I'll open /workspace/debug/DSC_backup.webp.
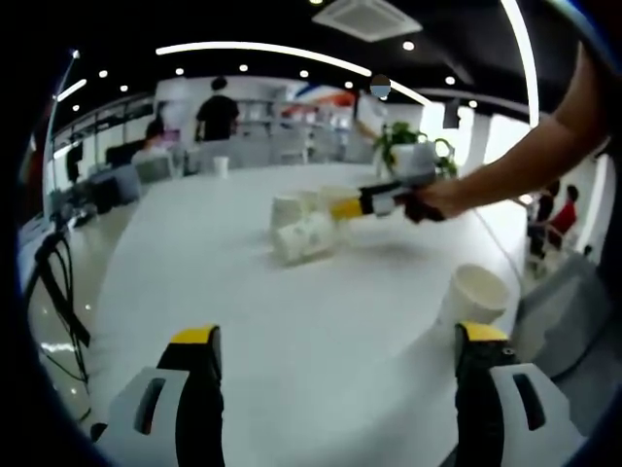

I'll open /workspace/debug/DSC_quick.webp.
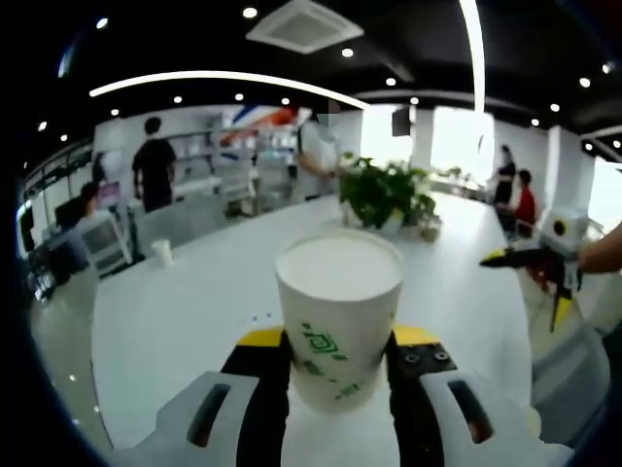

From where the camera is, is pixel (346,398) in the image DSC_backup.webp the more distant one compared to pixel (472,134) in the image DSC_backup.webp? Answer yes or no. no
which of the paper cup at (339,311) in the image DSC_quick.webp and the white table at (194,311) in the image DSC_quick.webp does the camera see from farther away Looks like the white table.
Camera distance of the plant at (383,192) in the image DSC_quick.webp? The camera is 26.2 inches from the plant at (383,192) in the image DSC_quick.webp.
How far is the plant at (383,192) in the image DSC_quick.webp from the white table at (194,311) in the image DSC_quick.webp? It's about 26.0 inches.
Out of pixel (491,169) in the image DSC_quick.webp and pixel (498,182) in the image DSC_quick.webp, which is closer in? Going with pixel (498,182) in the image DSC_quick.webp.
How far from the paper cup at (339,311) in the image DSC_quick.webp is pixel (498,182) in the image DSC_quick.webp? Looks like 143.8 inches.
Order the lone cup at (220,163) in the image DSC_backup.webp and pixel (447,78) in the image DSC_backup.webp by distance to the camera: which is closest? The lone cup at (220,163) in the image DSC_backup.webp is the nearer one.
